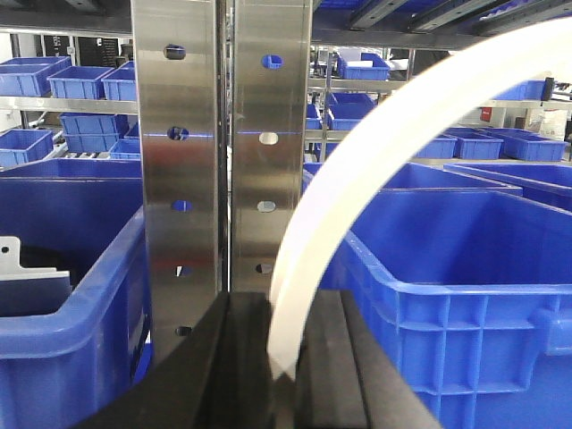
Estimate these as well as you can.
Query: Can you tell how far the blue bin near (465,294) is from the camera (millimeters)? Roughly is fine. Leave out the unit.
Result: 300
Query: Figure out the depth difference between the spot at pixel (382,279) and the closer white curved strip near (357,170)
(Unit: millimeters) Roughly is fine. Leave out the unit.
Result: 234
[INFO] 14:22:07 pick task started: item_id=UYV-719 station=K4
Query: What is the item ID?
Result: UYV-719
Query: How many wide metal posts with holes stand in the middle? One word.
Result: Two
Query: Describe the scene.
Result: A black gripper at the bottom edge is in front of a long, pale curved strip that sweeps up to the right. Large blue bins stand on either side, with upright metal posts between them. Behind are metal shelves holding many smaller blue bins.
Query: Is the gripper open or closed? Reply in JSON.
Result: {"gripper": "closed"}
